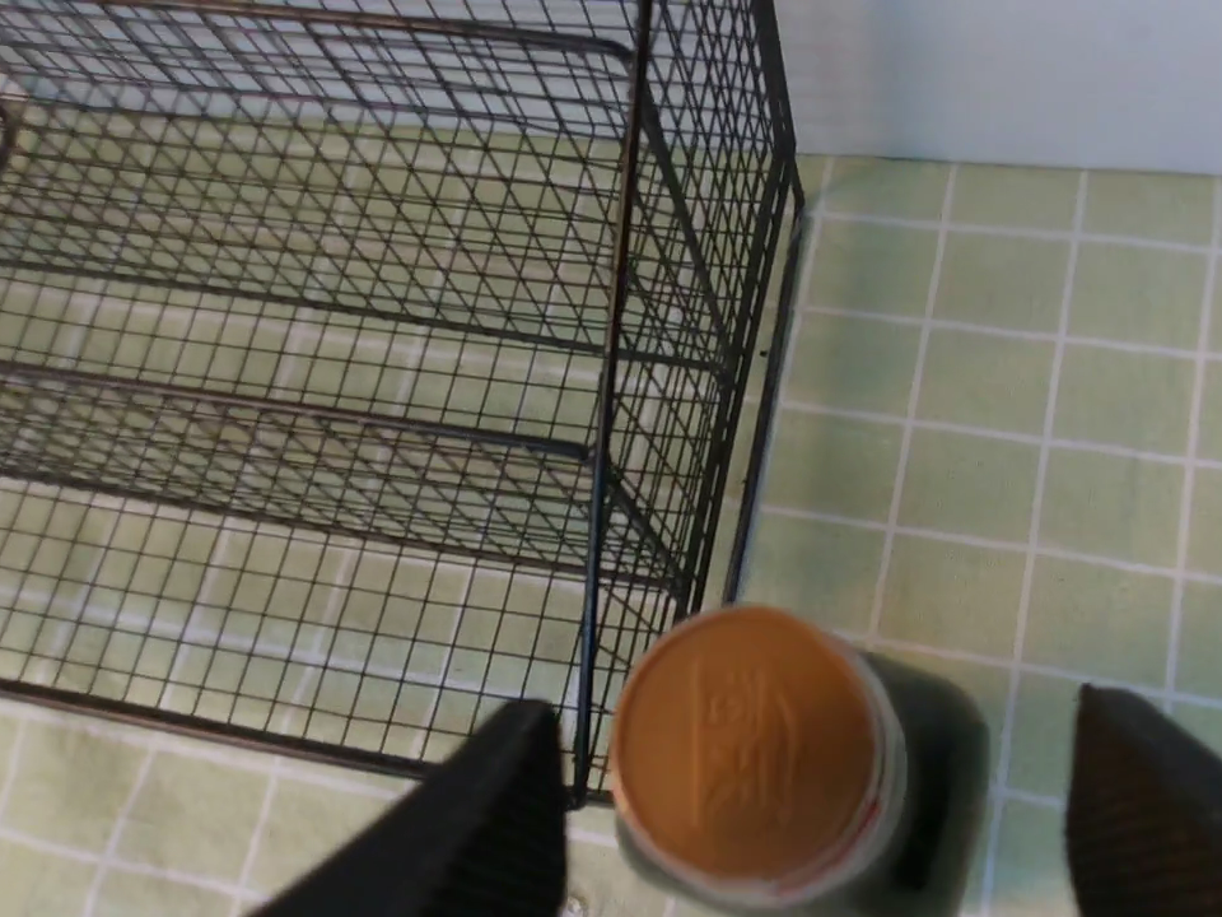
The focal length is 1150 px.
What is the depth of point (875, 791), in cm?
13.9
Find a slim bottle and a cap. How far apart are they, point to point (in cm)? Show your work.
Slim bottle: at (798, 753), depth ≈ 13.7 cm
Cap: at (742, 746), depth ≈ 13.7 cm
Difference across the image ≈ 0.7 cm
Depth difference = 13.7 - 13.7 = 0.0 cm
Total distance = √(difference across the image² + depth difference²) = √(0.7² + 0.0²) = 0.7 cm
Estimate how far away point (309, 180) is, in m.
0.493
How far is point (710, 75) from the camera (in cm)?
34.6
